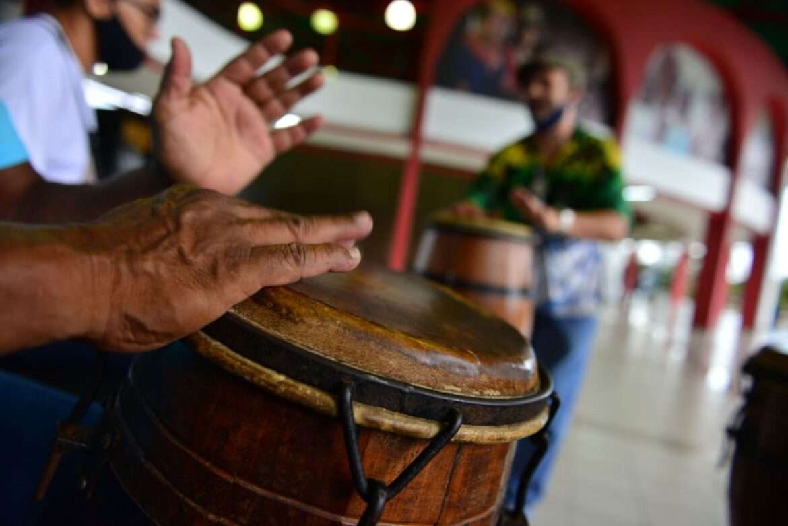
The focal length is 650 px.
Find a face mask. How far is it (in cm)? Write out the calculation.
Position in the image: (117, 46)
Endpoints: (100, 20), (133, 69)
Size in pixels = sqrt((133 - 100)**2 + (69 - 20)**2) = 59 px
Real size ~ 13.7 cm
Depth = focal length * real size / size in pixels = 650 * 13.7 / 59 = 150.9 cm
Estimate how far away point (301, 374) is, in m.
0.643
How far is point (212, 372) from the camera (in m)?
0.674
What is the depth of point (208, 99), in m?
1.196
